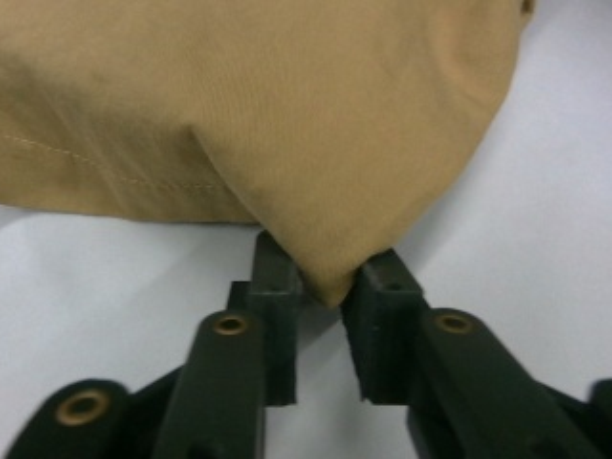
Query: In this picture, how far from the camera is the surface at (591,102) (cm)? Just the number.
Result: 15.0
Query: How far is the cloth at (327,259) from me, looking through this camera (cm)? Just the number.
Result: 8.4
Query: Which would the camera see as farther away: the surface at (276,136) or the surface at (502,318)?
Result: surface at (502,318)
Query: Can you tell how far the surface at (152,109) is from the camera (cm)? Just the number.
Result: 7.6
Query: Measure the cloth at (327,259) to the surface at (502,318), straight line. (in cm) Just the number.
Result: 6.7
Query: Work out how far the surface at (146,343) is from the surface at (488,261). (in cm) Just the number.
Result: 10.1
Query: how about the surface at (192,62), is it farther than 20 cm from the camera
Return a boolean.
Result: false
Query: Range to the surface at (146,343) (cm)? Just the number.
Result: 10.7
